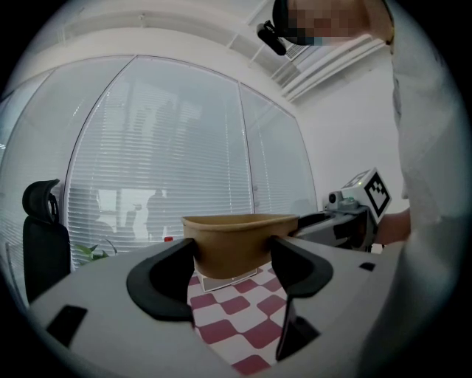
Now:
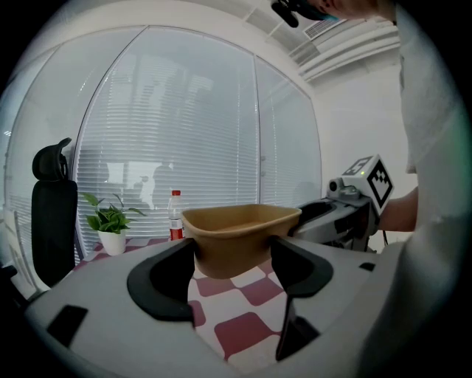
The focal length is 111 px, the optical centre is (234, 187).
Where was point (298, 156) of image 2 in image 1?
[290, 179]
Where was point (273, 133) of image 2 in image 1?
[263, 160]
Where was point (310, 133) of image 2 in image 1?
[299, 152]
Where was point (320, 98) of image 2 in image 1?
[304, 116]
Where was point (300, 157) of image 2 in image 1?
[292, 179]
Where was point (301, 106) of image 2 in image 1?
[287, 128]
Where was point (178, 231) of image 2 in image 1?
hidden
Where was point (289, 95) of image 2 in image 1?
[275, 119]
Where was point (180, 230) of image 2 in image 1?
hidden
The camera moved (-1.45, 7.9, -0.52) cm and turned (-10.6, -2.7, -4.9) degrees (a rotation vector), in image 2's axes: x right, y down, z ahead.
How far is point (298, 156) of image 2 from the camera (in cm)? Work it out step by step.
Same point in image 1: (290, 179)
Lens distortion: too large to triangulate
Depth: about 97.7 cm
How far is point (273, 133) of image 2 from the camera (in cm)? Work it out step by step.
Same point in image 1: (263, 160)
Lens distortion: small
With the camera's turn undone = (263, 160) rotated by (10.6, 2.7, 4.9) degrees = (274, 139)
Disparity in y = 139 - 133 = 6 px, too small to triangulate
Depth: about 81.9 cm
